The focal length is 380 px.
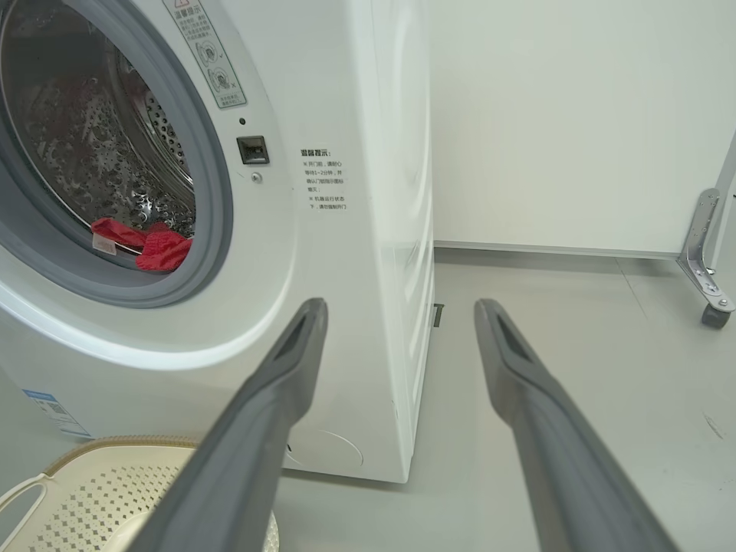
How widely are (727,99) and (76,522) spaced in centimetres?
118.3

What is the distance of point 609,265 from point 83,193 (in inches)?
44.12

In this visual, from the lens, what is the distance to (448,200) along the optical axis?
862 mm

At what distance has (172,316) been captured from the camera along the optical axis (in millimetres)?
419

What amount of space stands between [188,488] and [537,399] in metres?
0.068

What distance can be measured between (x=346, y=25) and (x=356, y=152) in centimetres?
7.2

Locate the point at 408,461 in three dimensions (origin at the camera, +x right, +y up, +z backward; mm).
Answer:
(53, -250, -490)

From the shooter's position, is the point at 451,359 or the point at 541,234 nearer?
the point at 451,359

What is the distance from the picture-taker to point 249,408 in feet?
0.245

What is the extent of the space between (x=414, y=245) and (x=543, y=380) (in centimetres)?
38.4

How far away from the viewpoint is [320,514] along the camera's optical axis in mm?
494

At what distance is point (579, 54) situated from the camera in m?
0.656

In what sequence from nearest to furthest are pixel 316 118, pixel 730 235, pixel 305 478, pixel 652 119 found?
1. pixel 316 118
2. pixel 305 478
3. pixel 652 119
4. pixel 730 235

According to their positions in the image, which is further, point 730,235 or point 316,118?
point 730,235

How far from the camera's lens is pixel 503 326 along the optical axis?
0.333ft

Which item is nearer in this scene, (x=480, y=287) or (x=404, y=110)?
(x=404, y=110)

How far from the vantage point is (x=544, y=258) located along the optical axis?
3.285 feet

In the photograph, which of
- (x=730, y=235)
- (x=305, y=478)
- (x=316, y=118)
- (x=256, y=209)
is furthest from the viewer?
(x=730, y=235)

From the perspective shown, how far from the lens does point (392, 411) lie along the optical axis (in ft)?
1.345

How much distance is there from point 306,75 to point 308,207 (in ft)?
0.288

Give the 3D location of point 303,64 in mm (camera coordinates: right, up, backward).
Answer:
(-40, 132, -244)

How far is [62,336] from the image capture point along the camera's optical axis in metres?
0.459

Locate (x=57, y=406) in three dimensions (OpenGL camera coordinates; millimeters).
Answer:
(-463, -194, -554)
